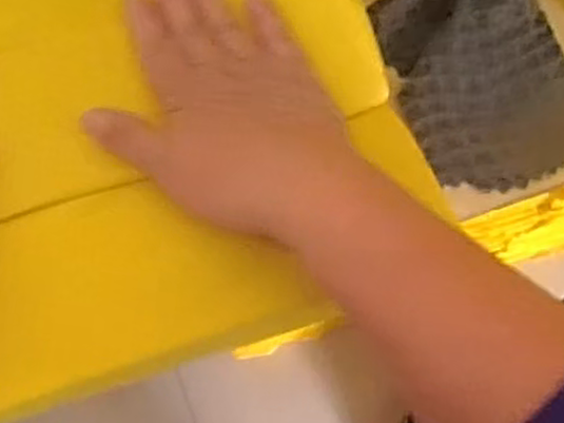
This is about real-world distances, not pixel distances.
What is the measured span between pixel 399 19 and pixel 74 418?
20.34 inches

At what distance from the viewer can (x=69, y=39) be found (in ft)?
1.210

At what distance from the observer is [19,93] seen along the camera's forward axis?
35.5 cm

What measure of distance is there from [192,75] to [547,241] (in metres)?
0.626

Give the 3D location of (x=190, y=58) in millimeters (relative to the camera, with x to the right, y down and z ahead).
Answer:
(-46, -76, 363)

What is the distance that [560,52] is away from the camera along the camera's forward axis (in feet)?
1.584

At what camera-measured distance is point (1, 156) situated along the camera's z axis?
343 mm

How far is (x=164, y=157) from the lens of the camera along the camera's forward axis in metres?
0.334

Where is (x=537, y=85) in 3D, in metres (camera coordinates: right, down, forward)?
(0.149, -0.076, 0.473)

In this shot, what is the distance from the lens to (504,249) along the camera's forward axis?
85.2 centimetres

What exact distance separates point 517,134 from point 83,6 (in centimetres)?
26.1

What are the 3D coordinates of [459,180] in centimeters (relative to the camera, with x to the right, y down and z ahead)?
(10.0, -1.9, 45.3)

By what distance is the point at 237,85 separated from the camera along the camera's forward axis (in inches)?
13.71

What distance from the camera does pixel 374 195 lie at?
1.050ft

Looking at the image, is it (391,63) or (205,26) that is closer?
(205,26)

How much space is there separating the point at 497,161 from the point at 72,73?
250 mm

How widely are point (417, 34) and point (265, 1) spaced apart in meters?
0.127

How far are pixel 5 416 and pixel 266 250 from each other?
13.3cm

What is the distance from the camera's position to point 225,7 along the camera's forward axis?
38.5 cm
